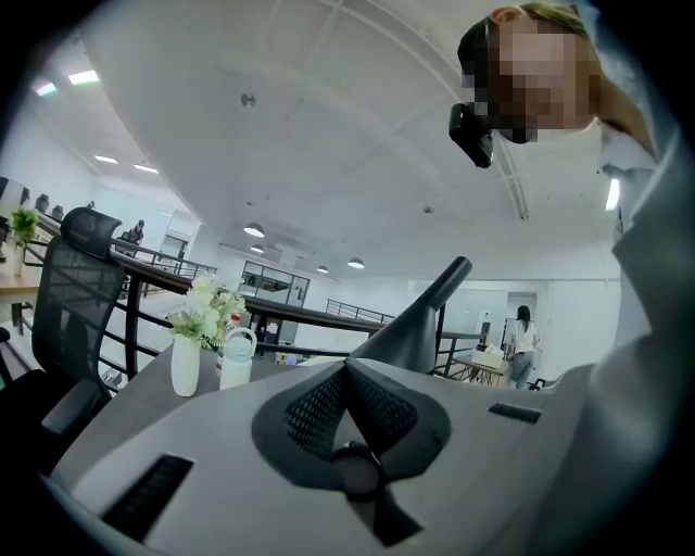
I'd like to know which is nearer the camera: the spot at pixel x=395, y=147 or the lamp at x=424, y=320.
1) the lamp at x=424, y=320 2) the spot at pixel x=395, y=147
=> 1)
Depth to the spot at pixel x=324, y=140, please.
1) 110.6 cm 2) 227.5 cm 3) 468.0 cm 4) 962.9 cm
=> 2)
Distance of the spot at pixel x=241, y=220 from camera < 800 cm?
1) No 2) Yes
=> 2)
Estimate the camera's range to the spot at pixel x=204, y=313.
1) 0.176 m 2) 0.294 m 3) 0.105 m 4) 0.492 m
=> 2)
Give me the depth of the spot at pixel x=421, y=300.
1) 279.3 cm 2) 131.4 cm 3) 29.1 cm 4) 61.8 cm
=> 3)
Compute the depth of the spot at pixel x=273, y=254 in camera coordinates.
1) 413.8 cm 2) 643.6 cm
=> 2)
